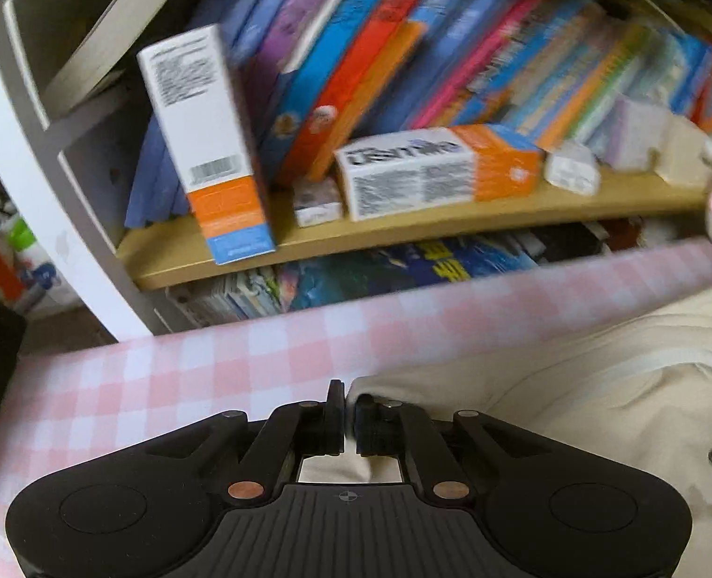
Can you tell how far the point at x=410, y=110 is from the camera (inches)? 9.3 in
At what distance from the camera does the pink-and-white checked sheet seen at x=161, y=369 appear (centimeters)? 19.8 cm
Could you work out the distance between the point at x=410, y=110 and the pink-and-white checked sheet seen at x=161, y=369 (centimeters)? 25.2 cm
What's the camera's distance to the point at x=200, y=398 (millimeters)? 184 mm
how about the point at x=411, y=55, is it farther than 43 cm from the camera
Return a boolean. false
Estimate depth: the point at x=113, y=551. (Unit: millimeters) 33 mm
